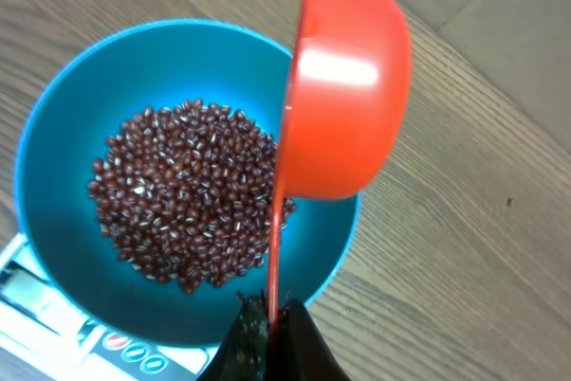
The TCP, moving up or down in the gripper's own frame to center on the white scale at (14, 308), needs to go 3.3 inches down.
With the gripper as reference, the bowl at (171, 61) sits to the left.
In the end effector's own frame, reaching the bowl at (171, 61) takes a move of 2.6 inches left, 2.2 inches up and 5.6 inches forward.
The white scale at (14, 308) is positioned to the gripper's left.
